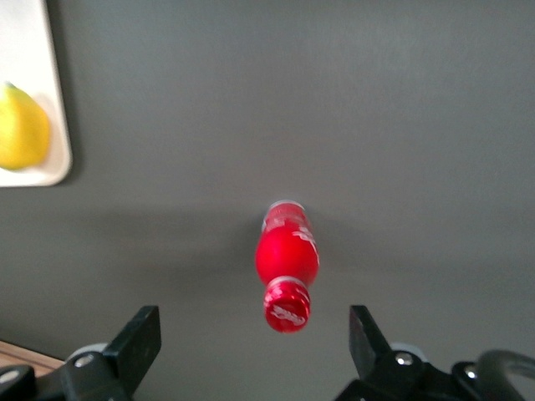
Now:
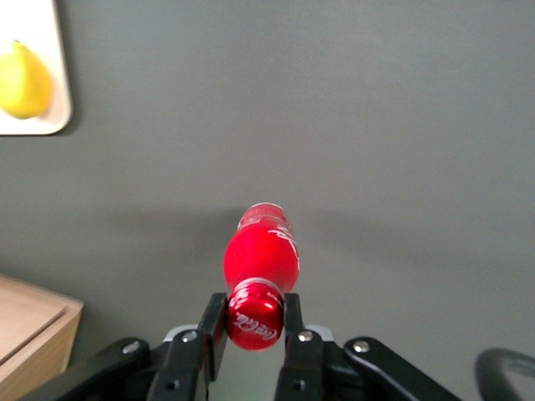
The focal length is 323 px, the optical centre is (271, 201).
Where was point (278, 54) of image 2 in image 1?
[305, 85]
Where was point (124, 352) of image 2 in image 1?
on the gripper
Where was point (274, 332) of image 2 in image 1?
moved
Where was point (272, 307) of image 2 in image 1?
moved
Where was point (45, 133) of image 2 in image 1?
[44, 184]
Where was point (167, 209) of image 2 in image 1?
[182, 263]
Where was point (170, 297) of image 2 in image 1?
[188, 360]
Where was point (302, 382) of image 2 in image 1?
on the gripper
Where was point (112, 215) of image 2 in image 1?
[120, 271]
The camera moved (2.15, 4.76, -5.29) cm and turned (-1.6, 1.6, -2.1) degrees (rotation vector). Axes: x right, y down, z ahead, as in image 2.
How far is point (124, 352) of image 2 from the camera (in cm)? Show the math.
Match in image 1: it moves with the camera, so can't triangulate
Estimated depth: about 10.3 cm
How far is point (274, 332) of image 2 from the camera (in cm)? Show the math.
Match in image 1: it moved, so can't triangulate
Estimated depth: about 13.6 cm
